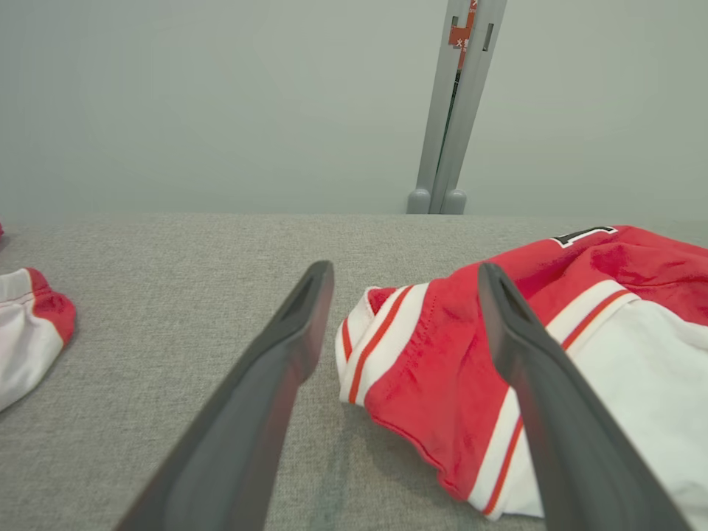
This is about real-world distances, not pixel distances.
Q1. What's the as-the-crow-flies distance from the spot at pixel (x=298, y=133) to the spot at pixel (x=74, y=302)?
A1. It comes to 39.7 centimetres.

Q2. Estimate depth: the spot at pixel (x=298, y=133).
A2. That's 54.4 centimetres.

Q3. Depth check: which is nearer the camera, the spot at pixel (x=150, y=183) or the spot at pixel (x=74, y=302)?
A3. That would be the spot at pixel (x=74, y=302).

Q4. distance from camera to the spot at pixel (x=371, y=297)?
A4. Its depth is about 17.0 centimetres.

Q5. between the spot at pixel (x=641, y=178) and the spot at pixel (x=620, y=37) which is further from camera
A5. That would be the spot at pixel (x=641, y=178).

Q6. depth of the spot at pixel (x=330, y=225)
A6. Around 31.0 centimetres.

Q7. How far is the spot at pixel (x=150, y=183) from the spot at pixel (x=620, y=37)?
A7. About 74.6 centimetres, straight-line.

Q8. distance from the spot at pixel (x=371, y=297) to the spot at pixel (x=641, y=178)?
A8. roughly 73.1 centimetres

